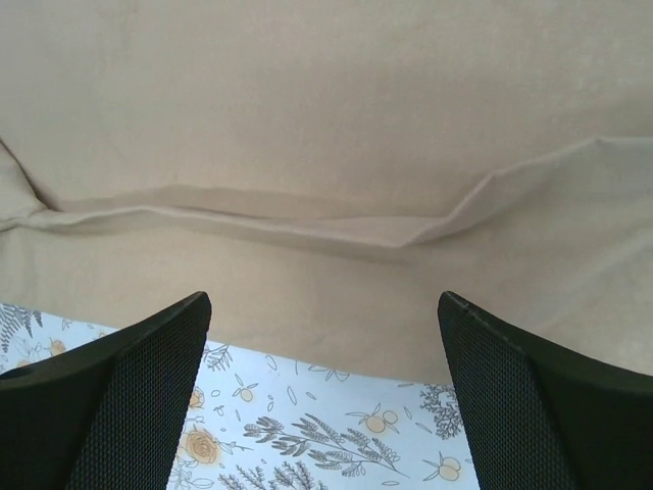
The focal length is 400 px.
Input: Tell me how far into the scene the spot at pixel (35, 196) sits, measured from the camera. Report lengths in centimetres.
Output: About 31.1 cm
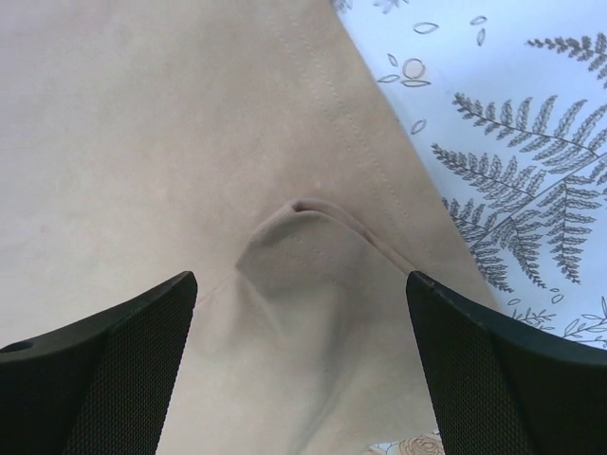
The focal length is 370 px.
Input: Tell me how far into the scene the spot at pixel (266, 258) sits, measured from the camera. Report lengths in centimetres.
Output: About 18.2 cm
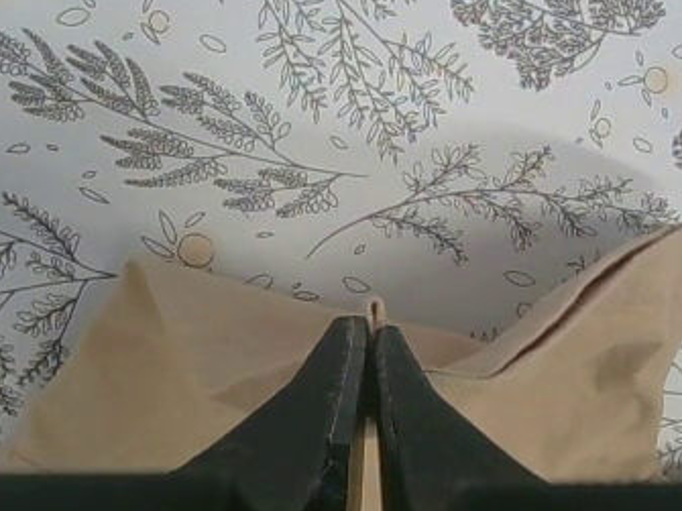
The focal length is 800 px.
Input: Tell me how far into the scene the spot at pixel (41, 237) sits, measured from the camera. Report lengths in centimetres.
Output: About 23.2 cm
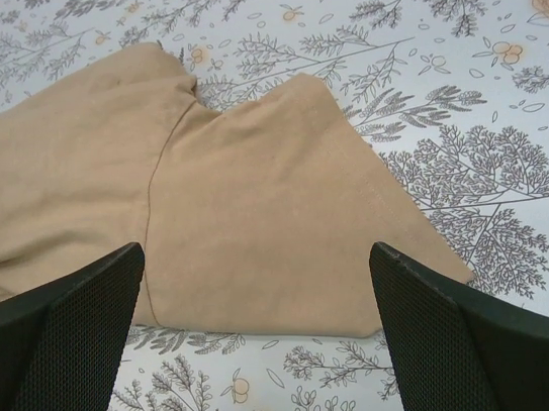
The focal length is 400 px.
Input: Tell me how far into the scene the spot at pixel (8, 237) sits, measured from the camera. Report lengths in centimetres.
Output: About 28.2 cm
